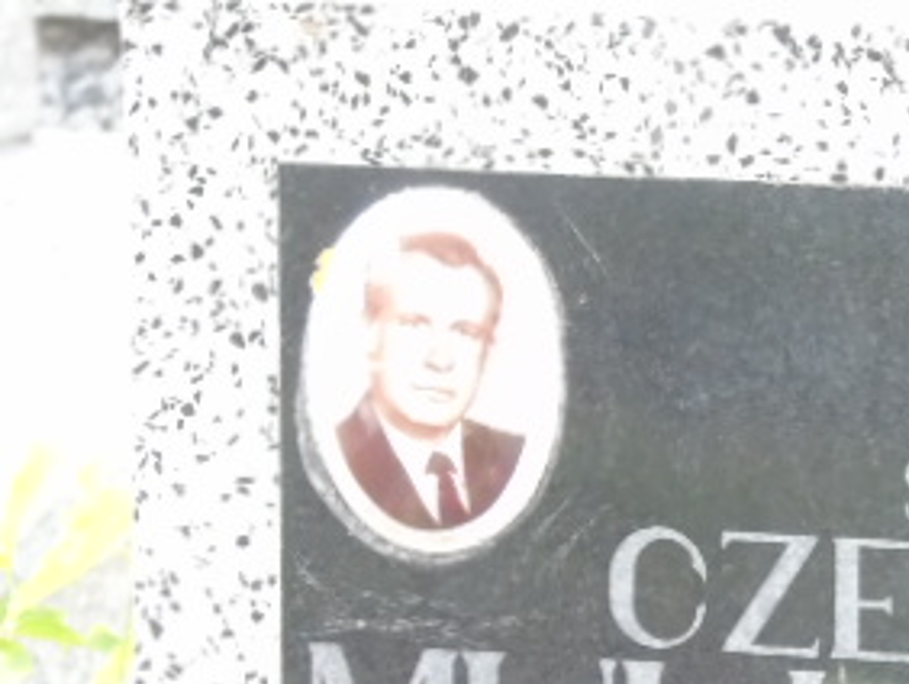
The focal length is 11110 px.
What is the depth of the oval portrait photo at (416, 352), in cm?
361.4
